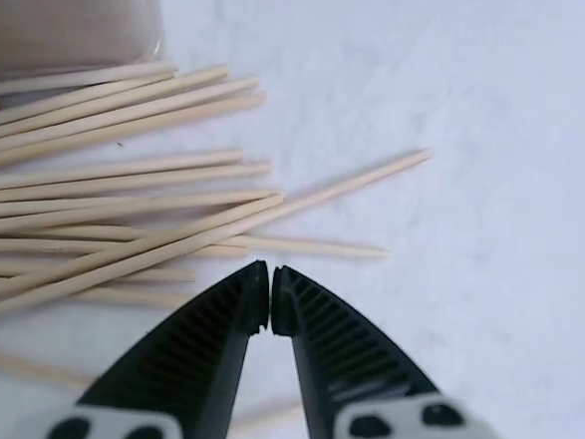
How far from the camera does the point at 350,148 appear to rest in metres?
0.210

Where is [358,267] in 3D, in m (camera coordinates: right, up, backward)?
(0.029, -0.022, -0.199)

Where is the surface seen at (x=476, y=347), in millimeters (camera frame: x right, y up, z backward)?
(82, -57, -199)

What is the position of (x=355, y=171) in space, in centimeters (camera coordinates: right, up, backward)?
(2.9, 2.2, -20.8)

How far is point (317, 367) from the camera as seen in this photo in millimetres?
93

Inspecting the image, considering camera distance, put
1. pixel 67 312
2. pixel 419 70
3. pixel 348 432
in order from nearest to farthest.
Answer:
pixel 348 432, pixel 67 312, pixel 419 70

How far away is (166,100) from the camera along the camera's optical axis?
0.199 meters

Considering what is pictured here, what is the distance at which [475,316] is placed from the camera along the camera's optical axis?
0.202 metres

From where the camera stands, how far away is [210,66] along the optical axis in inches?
8.20

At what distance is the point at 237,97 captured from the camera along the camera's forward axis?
20.6cm

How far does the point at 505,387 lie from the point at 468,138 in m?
0.116

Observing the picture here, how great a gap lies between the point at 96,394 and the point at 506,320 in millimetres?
180

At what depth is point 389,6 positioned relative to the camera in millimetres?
227

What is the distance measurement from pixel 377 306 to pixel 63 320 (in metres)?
0.129

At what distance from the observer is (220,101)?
20.4 centimetres

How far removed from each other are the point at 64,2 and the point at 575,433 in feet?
0.873

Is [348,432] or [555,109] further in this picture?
[555,109]

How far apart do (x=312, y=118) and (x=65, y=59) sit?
0.106 m

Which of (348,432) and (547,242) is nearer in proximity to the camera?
(348,432)

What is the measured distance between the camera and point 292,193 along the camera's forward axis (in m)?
0.202

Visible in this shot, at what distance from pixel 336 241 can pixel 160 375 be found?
0.399 ft

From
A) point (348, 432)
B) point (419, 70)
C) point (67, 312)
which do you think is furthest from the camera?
point (419, 70)

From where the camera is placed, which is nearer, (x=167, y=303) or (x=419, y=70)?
(x=167, y=303)
